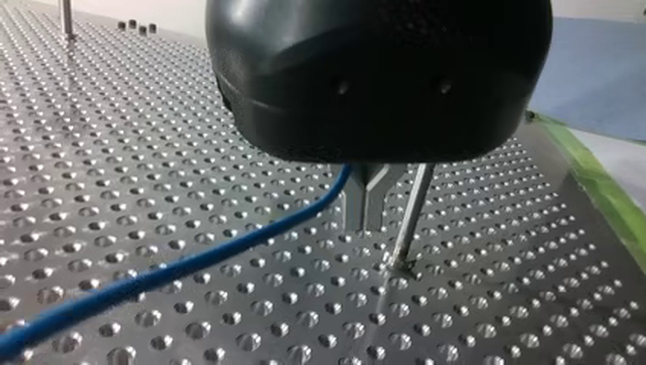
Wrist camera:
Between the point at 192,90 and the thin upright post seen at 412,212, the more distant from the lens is the point at 192,90.
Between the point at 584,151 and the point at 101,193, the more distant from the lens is the point at 584,151.
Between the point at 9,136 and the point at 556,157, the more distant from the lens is the point at 556,157.
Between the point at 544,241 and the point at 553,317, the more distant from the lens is the point at 544,241.
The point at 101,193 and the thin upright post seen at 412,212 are 16.7 cm apart.
